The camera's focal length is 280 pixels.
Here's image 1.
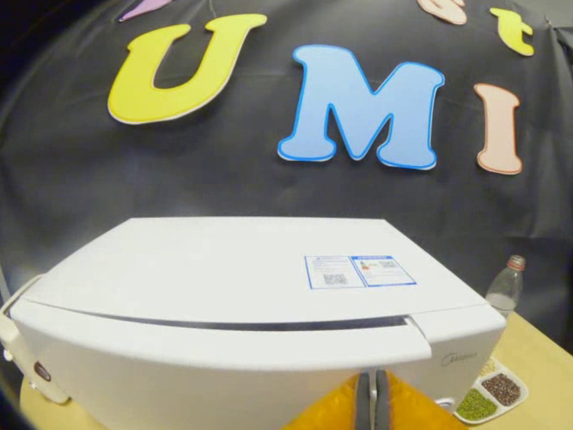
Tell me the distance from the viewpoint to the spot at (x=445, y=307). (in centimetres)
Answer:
Roughly 16.1 centimeters
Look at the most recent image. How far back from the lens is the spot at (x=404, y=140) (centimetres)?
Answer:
Roughly 54.2 centimeters
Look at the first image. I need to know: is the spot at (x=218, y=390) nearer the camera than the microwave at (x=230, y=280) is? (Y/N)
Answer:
Y
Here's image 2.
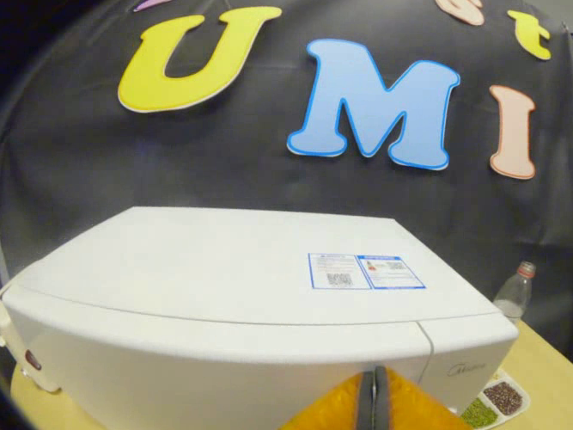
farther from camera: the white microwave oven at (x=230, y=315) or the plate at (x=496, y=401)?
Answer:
The plate
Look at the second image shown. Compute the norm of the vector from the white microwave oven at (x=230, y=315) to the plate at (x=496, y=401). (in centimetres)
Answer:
Roughly 45.2 centimeters
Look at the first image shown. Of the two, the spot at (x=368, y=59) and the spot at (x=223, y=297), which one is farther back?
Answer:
The spot at (x=368, y=59)
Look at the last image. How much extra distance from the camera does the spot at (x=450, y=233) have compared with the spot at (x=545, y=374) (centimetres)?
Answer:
Roughly 28.5 centimeters
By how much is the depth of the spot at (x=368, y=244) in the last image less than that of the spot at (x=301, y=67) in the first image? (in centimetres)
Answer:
24.1 centimeters
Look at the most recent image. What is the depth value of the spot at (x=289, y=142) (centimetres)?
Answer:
Roughly 51.9 centimeters
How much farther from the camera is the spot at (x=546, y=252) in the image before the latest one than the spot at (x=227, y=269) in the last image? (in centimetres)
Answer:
33.0 centimeters
